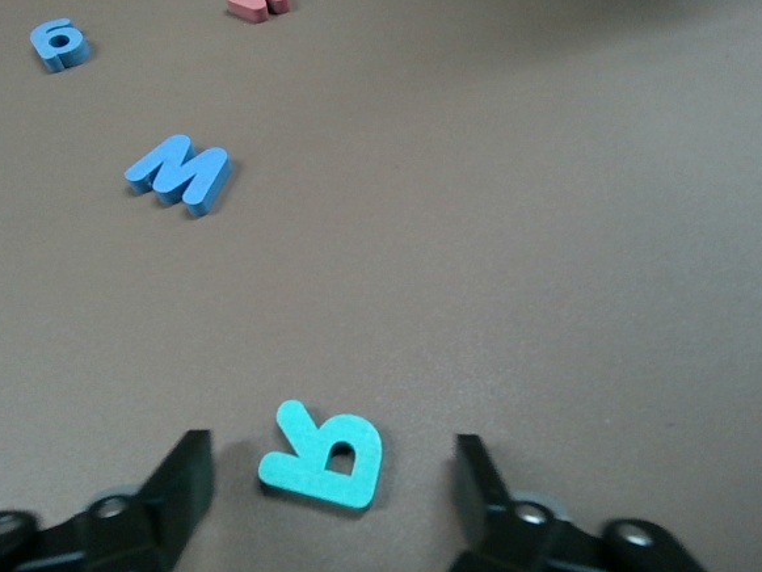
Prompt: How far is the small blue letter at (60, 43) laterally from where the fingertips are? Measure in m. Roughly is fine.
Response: The lateral move that lines the hand up with the small blue letter at (60, 43) is 0.15 m to the left.

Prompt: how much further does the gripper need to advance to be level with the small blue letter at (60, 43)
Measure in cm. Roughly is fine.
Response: Only counting the approach direction, the small blue letter at (60, 43) is forward of the fingertip plane by 12 cm.

